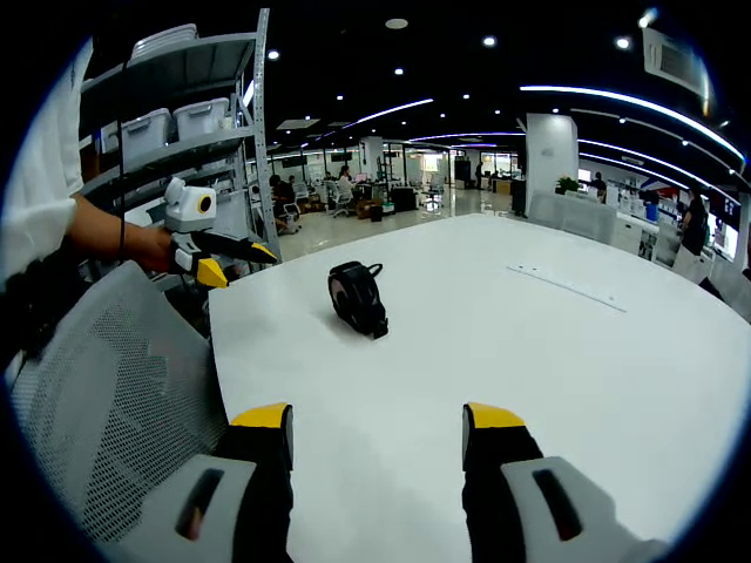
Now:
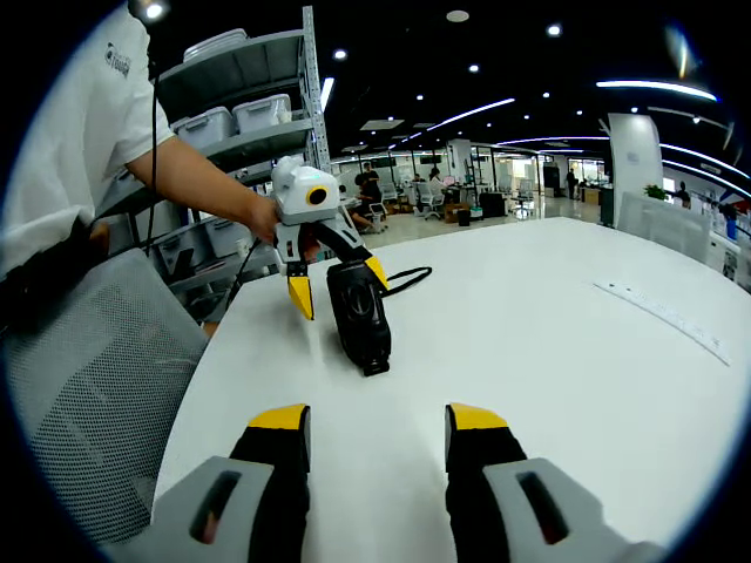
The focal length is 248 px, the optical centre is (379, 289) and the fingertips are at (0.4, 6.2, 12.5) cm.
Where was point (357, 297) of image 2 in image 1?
[368, 287]
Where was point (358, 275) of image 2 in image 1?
[361, 274]
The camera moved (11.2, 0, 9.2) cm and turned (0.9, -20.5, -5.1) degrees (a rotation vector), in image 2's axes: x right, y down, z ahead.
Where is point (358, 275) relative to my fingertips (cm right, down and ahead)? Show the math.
Match in image 1: (361, 274)
Lens distortion: small
With the camera's turn undone = (361, 274) rotated by (-0.9, 20.5, 5.1) degrees = (453, 280)
Shift in x = 453 − 358 = 95 px
Pixels from centre = 453 − 379 = 74 px
Depth = (focal length × move right − pixels from centre × move ahead) / shift = (248 × 11.2 − 74 × 9.2) / 95 = (2777.6 − 680.8) / 95 = 2096.8 / 95 = 22.1 cm
Right of the camera = (x − centre x) × depth / focal length = (358 − 379) × 22.1 / 248 = -1.9 cm
Down from the camera = (y − centre y) × depth / focal length = (275 − 289) × 22.1 / 248 = -1.2 cm
Offset = (right, down, depth) − fingertips = (-1.9, -1.2, 22.1) − (0.4, 6.2, 12.5) = (-2.3, -7.4, 9.6) cm
Is that point where the fingertips would close? no
